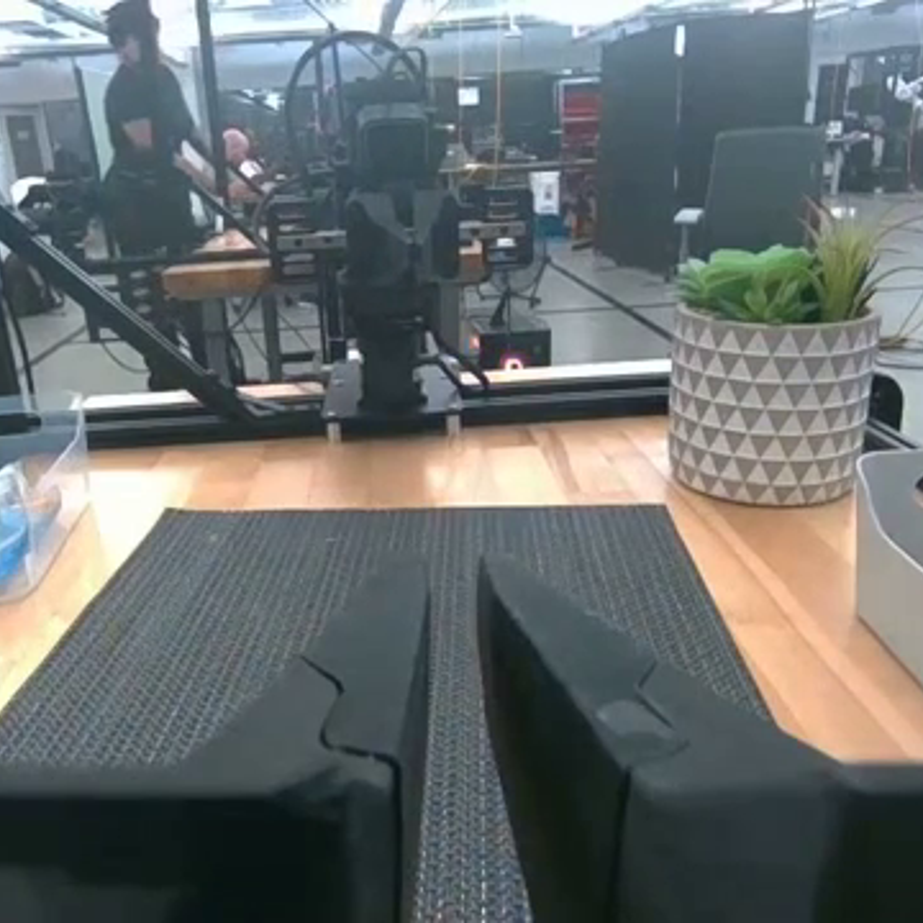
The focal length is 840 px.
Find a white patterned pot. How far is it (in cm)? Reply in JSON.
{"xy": [773, 383], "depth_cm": 53.0}
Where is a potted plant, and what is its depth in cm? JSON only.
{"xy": [778, 321], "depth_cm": 53.8}
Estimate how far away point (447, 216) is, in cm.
57.1
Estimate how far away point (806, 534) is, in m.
0.524
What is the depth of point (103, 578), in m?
0.528
